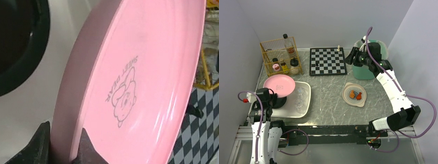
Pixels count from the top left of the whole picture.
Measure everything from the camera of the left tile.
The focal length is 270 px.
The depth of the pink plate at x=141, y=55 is 201 millimetres.
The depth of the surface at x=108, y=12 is 103 millimetres.
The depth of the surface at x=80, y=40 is 109 millimetres.
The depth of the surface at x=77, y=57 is 106 millimetres.
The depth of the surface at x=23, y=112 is 307 millimetres.
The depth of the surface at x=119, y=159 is 204 millimetres.
